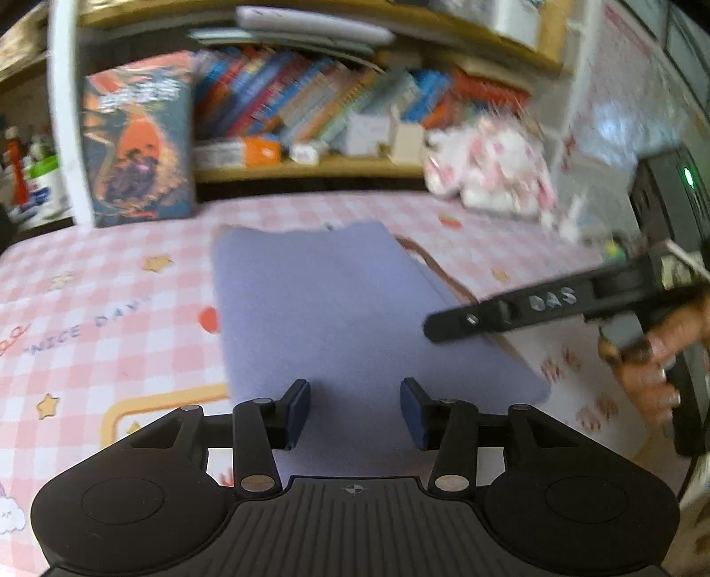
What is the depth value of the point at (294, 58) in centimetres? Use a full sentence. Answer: Measured from the camera, the point at (294, 58) is 41.4 cm away.
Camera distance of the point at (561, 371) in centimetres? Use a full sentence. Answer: The z-distance from the camera to the point at (561, 371) is 25.8 cm.
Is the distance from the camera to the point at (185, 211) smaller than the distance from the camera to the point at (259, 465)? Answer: Nope
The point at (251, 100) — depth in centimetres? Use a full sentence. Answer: Looking through the camera, the point at (251, 100) is about 43.9 cm away.
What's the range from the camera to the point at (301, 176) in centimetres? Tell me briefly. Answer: The depth at the point at (301, 176) is 49.8 cm.
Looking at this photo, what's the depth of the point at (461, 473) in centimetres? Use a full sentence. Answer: The point at (461, 473) has a depth from the camera of 6.3 cm.
